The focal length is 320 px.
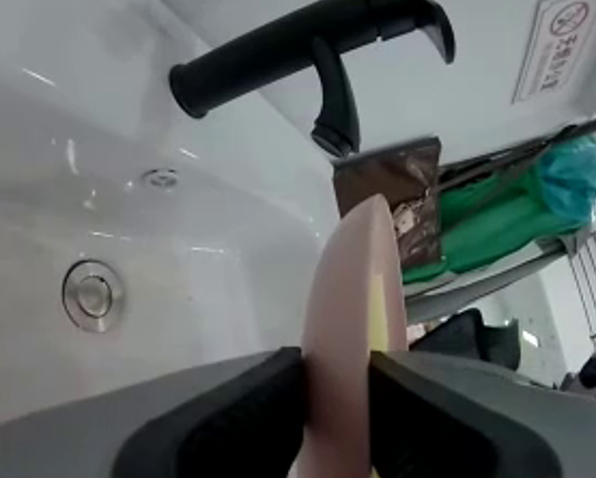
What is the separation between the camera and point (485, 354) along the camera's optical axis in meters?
1.186

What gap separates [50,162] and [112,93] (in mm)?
61

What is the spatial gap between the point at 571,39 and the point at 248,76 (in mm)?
492

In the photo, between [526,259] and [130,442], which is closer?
[130,442]

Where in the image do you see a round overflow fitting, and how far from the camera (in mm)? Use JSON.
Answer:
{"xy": [89, 289], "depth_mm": 261}

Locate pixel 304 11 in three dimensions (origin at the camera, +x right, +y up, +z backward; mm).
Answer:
(2, 146, -179)

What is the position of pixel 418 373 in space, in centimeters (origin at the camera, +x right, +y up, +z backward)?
(3.2, -3.8, -8.5)

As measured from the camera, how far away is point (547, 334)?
13.889 feet

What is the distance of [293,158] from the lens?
0.414 meters

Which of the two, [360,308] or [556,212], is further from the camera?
[556,212]

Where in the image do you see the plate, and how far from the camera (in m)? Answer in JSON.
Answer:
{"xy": [351, 278], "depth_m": 0.105}

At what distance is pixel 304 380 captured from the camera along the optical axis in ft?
0.344

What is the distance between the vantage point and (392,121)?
487mm

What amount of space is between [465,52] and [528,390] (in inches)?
16.97

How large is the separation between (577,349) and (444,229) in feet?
17.577

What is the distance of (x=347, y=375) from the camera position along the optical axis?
0.099m

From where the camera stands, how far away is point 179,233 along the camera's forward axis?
34.2 centimetres

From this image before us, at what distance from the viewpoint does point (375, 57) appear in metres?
0.340

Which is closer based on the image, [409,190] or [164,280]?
[164,280]
